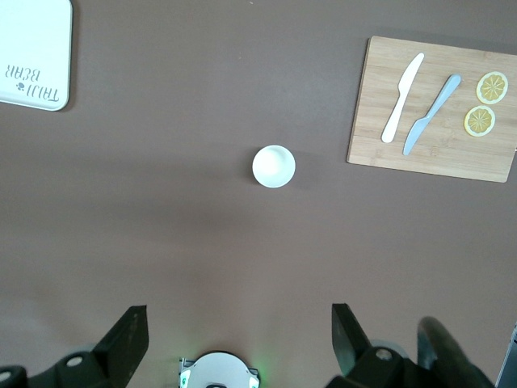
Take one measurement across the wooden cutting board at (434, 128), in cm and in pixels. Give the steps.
Actual size ~ 24.3 cm
Opposite edges: (429, 173), (446, 46)
Size in the image = sqrt((446 - 429)**2 + (173 - 46)**2) = 128 px
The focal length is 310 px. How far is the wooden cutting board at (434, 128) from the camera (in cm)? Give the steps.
Distance from the camera = focal length * actual size / size in the image = 310 * 24.3 / 128 = 58.9 cm
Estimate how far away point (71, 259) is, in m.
0.691
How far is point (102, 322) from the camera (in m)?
0.725
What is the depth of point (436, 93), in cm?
60.4
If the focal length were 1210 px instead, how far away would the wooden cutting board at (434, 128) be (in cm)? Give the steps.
Distance from the camera = focal length * actual size / size in the image = 1210 * 24.3 / 128 = 229.7 cm
